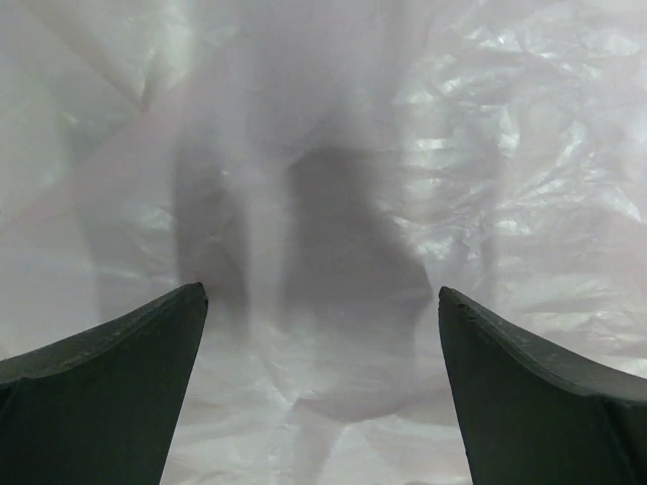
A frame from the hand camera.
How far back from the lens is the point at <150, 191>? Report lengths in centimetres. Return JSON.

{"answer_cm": 14.2}

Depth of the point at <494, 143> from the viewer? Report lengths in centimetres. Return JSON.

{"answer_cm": 14.4}

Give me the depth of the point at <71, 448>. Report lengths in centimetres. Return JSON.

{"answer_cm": 7.8}

